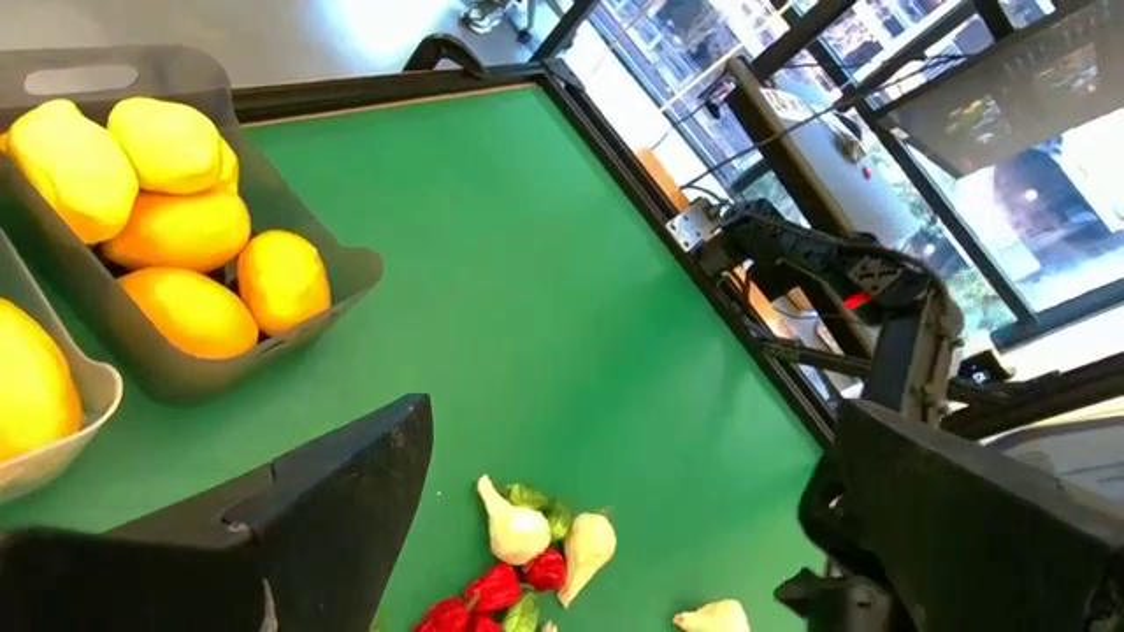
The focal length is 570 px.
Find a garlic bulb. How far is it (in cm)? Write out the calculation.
Pixel: (517, 524)
Edge pixels: (490, 546), (518, 505)
Size in pixels = sqrt((518 - 490)^2 + (546 - 505)^2) = 50 px
True size: about 3.4 cm
Depth = focal length * true size / size in pixels = 570 * 3.4 / 50 = 38.8 cm
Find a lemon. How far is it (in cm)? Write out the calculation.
Pixel: (197, 313)
Edge pixels: (151, 267), (239, 355)
Size in pixels = sqrt((239 - 151)^2 + (355 - 267)^2) = 124 px
True size: about 6.8 cm
Depth = focal length * true size / size in pixels = 570 * 6.8 / 124 = 31.3 cm
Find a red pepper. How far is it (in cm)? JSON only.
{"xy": [494, 590], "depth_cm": 38.6}
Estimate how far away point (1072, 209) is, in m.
2.780
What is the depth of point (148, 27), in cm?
142.6
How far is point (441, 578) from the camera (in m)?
0.382
